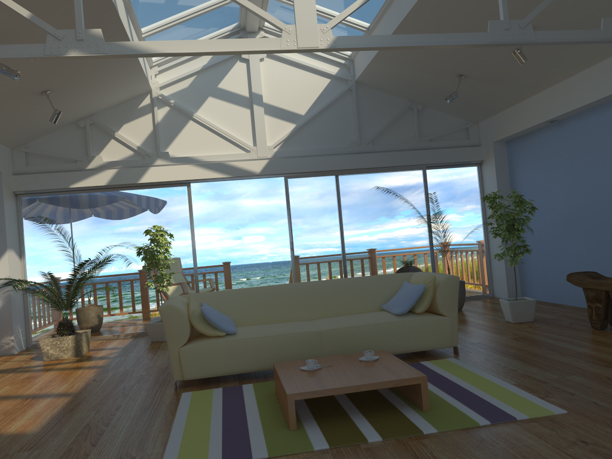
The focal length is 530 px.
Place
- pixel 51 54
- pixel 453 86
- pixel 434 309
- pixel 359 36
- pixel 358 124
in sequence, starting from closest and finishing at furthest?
pixel 51 54 < pixel 359 36 < pixel 434 309 < pixel 453 86 < pixel 358 124

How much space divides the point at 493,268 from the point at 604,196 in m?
2.30

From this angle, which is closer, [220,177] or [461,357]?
[461,357]

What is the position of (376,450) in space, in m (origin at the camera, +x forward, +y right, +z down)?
(2.52, 0.34, 1.05)

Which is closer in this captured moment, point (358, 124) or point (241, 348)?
point (241, 348)

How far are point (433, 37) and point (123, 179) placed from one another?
4.75m

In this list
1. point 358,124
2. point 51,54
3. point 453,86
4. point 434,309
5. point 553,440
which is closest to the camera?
point 553,440

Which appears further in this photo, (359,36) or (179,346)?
(179,346)

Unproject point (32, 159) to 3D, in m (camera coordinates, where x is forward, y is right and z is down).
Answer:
(6.85, -3.54, -0.91)

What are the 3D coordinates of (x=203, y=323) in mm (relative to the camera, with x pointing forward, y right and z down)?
(4115, -796, 731)

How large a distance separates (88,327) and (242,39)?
196 inches

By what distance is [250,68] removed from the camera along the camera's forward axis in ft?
23.9

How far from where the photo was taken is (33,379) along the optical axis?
4837 millimetres

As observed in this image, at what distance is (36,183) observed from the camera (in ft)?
22.2

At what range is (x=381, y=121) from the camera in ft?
24.9

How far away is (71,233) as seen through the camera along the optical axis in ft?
22.7

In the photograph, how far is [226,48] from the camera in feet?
10.8

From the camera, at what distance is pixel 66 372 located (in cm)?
503

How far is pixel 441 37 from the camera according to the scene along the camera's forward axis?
138 inches

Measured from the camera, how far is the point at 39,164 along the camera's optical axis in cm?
687

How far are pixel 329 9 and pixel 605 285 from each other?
4.28 m

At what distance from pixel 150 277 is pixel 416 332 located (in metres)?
3.51

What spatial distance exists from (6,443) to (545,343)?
4.02m
